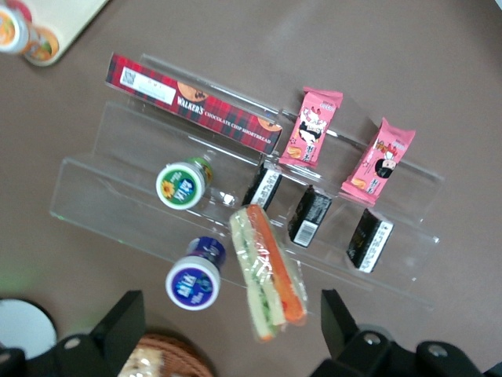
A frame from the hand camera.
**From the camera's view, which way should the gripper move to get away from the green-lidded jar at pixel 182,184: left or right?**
Right.

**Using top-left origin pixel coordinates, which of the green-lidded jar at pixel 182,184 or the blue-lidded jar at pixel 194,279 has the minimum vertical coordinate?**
The green-lidded jar.

